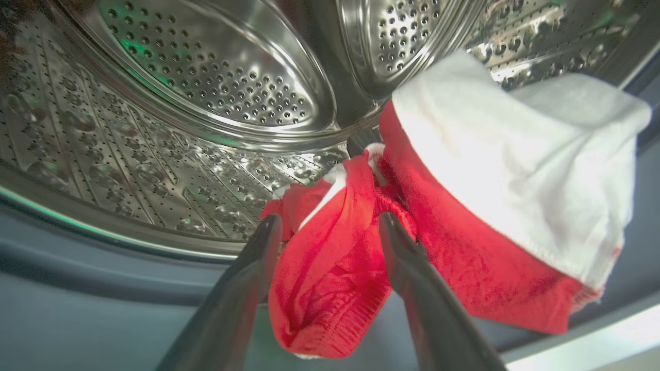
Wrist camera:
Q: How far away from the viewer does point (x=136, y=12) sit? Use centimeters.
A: 26.2 centimeters.
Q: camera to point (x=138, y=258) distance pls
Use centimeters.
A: 14.0 centimeters.
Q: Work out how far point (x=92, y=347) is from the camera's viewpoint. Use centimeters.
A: 10.0 centimeters.
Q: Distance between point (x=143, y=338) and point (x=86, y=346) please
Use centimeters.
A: 2.1 centimeters.
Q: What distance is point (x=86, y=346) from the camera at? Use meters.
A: 0.099 meters.
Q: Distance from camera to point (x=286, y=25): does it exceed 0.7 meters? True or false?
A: False.
